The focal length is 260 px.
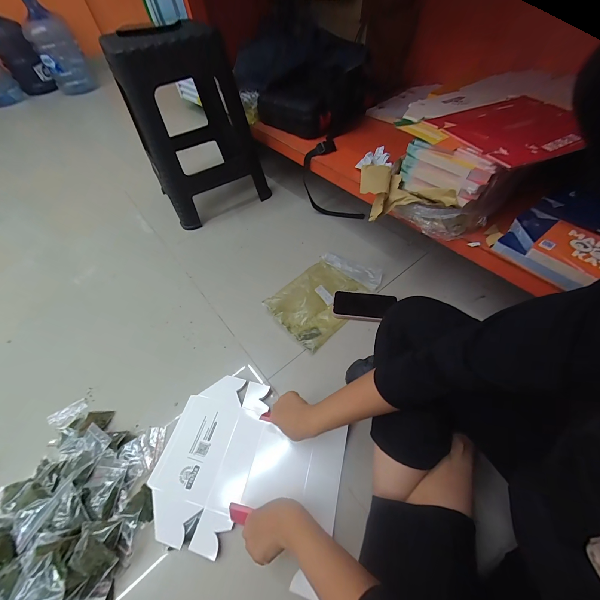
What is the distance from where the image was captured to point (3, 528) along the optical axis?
0.449 m

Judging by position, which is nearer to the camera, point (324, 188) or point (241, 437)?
point (241, 437)

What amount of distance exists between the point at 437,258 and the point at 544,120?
1.120 ft

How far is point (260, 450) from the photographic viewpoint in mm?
500

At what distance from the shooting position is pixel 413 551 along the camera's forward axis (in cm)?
31.2

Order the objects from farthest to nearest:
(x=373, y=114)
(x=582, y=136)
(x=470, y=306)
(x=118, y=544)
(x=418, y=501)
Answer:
(x=373, y=114) → (x=470, y=306) → (x=582, y=136) → (x=118, y=544) → (x=418, y=501)

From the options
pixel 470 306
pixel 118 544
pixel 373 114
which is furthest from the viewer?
pixel 373 114

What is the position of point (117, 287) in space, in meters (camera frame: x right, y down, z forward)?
(-0.598, -0.041, 0.846)

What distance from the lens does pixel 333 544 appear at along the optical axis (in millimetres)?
300

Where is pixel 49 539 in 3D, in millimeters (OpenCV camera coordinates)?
(-414, 396, 426)

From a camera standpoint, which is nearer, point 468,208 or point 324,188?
point 468,208

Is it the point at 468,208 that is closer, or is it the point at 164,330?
the point at 468,208

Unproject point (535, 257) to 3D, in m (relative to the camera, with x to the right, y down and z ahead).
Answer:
(0.425, -0.077, 0.467)

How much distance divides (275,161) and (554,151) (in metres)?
0.784

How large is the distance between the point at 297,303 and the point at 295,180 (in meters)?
0.541

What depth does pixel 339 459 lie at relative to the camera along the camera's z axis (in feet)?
1.619

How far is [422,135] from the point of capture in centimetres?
51.1

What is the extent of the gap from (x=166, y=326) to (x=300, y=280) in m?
0.381

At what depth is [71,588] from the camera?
38.6 cm

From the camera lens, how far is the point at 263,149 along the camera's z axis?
0.947 m

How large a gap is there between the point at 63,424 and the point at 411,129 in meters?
0.977

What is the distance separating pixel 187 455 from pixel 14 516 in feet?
0.995

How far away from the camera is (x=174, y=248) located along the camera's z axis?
91.8cm
